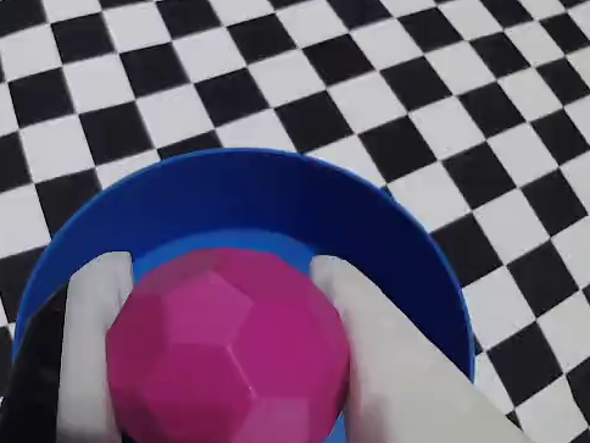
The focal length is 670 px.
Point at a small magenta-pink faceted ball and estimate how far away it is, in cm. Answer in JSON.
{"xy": [228, 347], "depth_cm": 7.5}
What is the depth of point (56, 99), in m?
0.213
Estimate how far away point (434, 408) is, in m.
0.072
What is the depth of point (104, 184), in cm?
19.9
